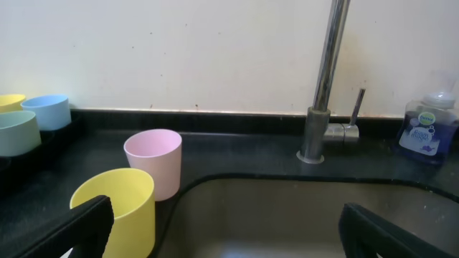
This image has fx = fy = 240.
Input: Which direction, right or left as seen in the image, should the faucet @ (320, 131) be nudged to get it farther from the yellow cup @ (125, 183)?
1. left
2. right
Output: 2
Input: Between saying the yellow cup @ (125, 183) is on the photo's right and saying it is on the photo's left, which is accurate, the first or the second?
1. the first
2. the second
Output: 2
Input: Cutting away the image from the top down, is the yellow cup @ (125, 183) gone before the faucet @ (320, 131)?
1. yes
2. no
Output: 2
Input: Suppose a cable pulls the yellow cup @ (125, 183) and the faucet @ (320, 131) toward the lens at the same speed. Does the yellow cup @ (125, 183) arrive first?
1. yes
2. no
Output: 1
